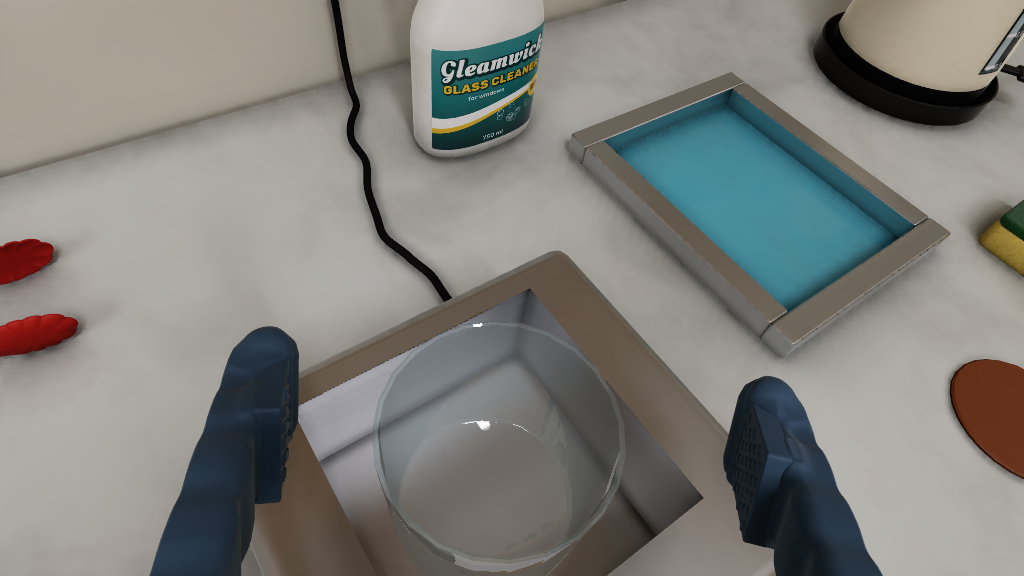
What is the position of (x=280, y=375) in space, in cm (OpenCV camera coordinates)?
(-5.7, 2.2, 14.5)

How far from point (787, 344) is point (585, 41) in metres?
0.385

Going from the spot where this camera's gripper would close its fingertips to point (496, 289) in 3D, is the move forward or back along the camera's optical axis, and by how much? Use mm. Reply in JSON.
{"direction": "forward", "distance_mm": 102}

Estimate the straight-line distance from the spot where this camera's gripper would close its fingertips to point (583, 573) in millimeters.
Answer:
133

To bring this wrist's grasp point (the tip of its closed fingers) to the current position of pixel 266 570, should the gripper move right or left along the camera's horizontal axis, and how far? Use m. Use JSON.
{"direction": "left", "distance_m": 0.085}

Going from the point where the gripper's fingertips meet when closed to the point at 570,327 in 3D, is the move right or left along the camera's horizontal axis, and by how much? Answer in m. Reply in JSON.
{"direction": "right", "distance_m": 0.025}

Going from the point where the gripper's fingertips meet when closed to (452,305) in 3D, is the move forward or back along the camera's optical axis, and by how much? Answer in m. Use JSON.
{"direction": "forward", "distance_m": 0.095}

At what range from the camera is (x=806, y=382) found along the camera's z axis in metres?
0.393

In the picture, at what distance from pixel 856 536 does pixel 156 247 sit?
43.3 centimetres

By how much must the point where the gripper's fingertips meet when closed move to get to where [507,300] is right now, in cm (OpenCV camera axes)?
(-0.4, -2.7, 10.0)

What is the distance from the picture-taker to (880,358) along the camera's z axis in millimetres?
411

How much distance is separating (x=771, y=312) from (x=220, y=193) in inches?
15.95

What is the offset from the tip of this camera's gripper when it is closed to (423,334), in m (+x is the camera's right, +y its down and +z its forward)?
(-0.041, -0.013, 0.084)

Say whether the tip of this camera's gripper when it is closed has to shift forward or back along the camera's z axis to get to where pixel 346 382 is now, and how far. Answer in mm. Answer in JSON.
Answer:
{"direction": "forward", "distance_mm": 68}

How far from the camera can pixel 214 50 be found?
1.497 ft

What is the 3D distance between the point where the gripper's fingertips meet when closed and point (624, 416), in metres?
0.095

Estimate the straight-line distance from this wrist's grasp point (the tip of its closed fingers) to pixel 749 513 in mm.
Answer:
67

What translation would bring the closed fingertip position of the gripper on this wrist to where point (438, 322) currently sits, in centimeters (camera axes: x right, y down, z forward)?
(-3.5, -1.8, 8.8)

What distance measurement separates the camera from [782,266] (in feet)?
1.482

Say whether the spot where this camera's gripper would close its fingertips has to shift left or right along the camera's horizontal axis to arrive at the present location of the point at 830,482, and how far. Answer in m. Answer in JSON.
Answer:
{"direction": "right", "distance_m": 0.069}
